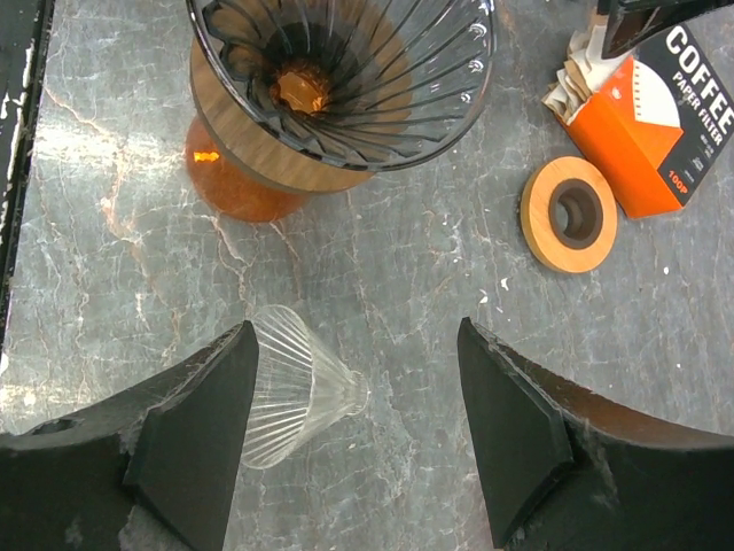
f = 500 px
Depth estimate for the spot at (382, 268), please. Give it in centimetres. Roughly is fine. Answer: 38 centimetres
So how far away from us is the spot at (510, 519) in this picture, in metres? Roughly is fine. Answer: 0.10 metres
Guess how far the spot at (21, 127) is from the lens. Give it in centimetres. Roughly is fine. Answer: 29 centimetres
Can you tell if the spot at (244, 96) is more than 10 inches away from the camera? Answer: no
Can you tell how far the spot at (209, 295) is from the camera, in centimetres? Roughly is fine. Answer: 33 centimetres
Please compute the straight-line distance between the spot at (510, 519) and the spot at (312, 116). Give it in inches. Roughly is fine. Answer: 7 inches
